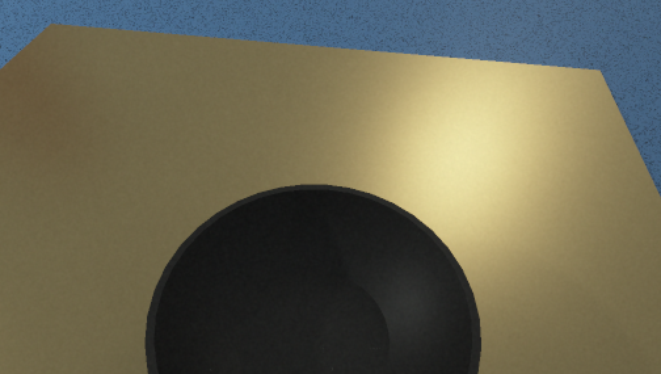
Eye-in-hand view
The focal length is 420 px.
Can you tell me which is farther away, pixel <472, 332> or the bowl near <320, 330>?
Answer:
The bowl near <320, 330>
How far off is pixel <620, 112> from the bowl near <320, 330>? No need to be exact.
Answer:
25 cm
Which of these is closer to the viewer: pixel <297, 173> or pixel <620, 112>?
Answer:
Pixel <297, 173>
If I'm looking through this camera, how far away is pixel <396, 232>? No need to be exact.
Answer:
18 cm
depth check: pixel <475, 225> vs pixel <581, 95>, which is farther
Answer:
Pixel <581, 95>
